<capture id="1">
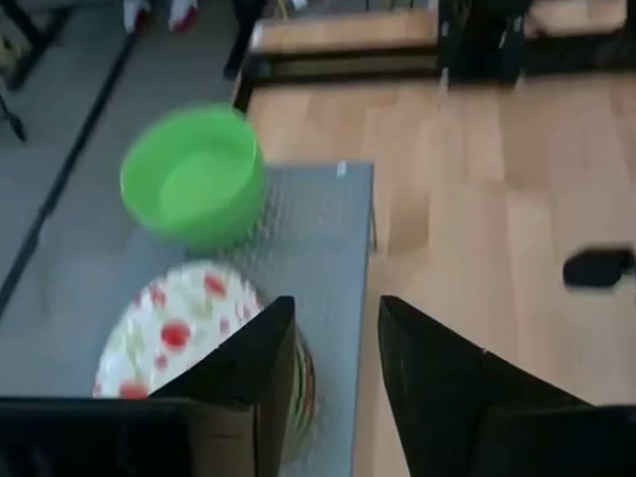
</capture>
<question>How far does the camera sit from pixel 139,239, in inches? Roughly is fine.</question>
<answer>16 inches</answer>
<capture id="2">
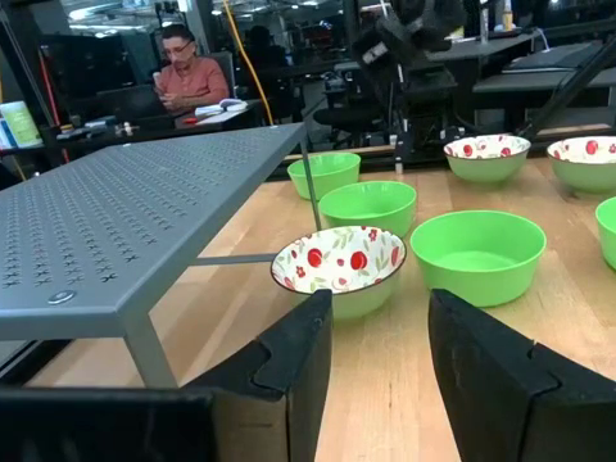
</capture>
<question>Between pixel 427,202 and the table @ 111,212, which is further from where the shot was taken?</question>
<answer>pixel 427,202</answer>
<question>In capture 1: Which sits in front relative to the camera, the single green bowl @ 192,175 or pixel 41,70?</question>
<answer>the single green bowl @ 192,175</answer>
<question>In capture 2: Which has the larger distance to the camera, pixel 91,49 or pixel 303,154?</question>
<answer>pixel 91,49</answer>
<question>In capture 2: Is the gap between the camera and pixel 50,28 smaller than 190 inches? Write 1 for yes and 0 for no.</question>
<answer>1</answer>
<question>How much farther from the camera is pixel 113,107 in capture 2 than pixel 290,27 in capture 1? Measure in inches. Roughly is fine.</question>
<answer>52 inches</answer>
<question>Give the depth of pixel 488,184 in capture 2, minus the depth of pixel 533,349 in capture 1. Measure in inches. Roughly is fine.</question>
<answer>6 inches</answer>
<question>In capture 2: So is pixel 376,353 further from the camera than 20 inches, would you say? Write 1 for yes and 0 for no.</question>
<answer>0</answer>
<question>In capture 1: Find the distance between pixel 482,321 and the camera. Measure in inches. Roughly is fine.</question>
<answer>19 inches</answer>
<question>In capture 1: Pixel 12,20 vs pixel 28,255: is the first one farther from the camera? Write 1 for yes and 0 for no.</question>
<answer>1</answer>
